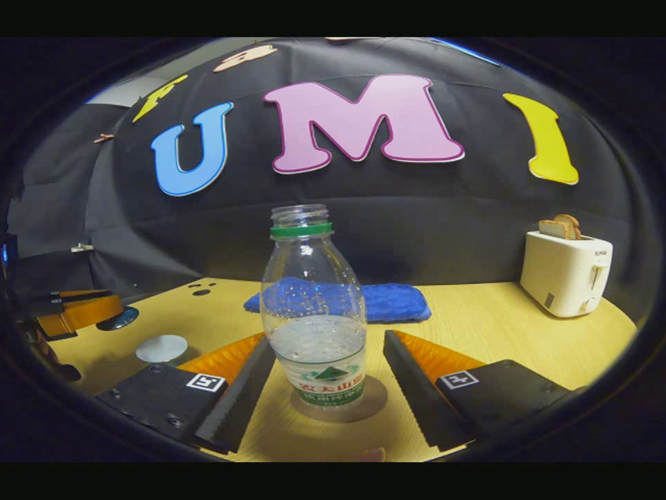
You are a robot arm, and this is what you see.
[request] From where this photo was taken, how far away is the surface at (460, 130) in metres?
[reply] around 0.416 metres
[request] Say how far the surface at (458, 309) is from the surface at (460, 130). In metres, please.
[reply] around 0.469 metres
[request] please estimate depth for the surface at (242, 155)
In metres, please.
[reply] around 0.533 metres
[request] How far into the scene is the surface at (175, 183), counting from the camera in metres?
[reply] around 0.572 metres
